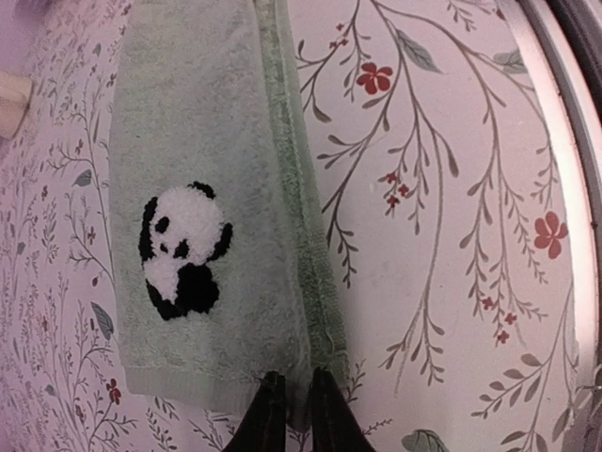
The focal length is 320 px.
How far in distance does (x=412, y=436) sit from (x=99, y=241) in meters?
0.21

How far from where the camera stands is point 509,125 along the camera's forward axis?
0.321 feet

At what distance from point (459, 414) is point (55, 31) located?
2.120 ft

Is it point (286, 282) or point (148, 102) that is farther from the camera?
point (148, 102)

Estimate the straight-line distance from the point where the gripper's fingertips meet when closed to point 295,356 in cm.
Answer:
2.6

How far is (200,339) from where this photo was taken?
14.0cm

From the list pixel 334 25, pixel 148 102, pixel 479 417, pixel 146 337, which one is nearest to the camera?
pixel 479 417

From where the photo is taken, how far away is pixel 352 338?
4.48 inches

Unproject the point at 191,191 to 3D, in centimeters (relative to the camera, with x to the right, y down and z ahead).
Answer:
(-5.2, -1.5, 15.0)

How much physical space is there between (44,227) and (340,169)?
0.931 ft

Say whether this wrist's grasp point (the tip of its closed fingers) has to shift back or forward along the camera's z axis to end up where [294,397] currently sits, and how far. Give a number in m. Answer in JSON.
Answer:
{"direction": "forward", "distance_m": 0.021}

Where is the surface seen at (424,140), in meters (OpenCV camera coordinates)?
(0.047, -0.030, 0.112)

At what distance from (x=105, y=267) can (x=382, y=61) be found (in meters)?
0.20

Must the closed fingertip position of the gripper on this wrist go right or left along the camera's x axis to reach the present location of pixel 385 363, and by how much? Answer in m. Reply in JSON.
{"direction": "right", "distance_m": 0.032}

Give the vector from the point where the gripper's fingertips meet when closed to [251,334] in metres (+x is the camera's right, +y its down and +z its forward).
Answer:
(-0.020, -0.004, 0.036)

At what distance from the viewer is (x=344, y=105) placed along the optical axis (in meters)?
0.13

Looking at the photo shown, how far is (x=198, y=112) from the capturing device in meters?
0.16

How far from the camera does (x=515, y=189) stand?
0.10 metres

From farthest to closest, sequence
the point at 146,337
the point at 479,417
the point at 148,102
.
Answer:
the point at 148,102
the point at 146,337
the point at 479,417

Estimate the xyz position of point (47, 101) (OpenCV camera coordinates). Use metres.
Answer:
(-0.307, -0.148, 0.291)

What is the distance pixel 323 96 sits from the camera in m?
0.13

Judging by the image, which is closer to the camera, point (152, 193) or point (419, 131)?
point (419, 131)

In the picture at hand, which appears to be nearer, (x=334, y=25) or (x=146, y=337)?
(x=334, y=25)

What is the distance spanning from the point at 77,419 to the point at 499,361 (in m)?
0.30

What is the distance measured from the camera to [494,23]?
10.2cm

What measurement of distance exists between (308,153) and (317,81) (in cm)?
3.5

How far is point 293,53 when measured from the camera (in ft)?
0.46
